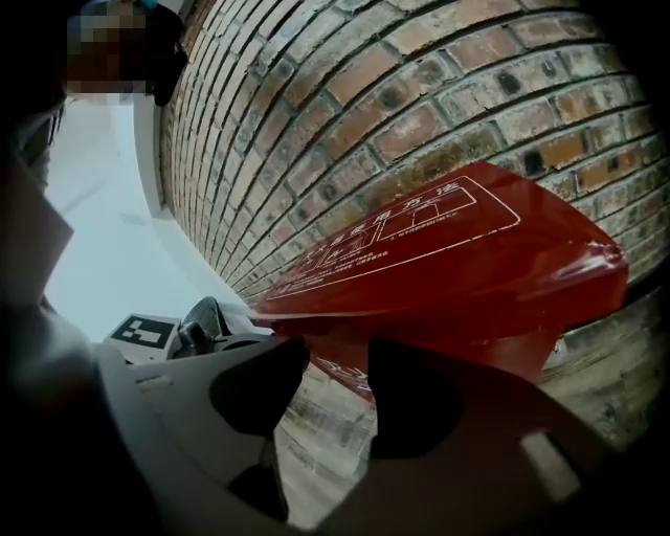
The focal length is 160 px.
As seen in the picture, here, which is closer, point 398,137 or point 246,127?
point 398,137

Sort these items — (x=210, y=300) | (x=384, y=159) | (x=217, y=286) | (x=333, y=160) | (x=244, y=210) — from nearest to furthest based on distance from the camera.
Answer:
(x=384, y=159) → (x=333, y=160) → (x=244, y=210) → (x=210, y=300) → (x=217, y=286)

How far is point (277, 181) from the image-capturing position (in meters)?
0.328

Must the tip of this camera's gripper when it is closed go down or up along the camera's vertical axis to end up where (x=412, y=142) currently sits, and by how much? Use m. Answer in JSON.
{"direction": "up", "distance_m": 0.230}

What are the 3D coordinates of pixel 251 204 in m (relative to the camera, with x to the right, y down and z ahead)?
(-0.243, -0.171, 0.413)

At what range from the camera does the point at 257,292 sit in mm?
830

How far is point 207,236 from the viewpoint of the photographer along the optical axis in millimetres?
712

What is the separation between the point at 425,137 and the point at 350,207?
0.176 m

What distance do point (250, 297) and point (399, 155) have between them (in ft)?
3.507

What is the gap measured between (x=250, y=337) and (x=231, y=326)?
118.7 centimetres

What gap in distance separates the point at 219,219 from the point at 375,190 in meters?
0.617

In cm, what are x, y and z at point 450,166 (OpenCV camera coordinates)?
(16.9, -14.1, 18.0)

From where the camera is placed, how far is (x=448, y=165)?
0.180 m

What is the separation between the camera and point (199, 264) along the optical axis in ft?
3.176

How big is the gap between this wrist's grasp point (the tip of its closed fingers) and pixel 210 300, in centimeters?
114.2

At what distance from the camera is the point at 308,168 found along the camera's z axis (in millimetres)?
279

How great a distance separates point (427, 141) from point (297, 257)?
41.0 centimetres

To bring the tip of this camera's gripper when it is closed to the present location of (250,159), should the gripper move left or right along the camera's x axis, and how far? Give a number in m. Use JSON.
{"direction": "left", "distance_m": 0.199}

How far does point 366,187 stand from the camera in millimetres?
259

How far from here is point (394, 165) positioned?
8.55 inches

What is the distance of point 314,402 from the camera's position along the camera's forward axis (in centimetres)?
58.2

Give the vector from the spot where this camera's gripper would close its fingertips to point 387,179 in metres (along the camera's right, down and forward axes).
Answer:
(0.093, -0.191, 0.128)

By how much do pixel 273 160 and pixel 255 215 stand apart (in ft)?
0.611

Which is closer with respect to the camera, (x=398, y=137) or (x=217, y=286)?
(x=398, y=137)

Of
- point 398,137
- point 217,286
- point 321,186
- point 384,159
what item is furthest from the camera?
point 217,286

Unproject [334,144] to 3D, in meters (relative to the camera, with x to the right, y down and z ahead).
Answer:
(-0.001, -0.203, 0.233)

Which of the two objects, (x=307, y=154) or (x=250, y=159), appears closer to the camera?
(x=307, y=154)
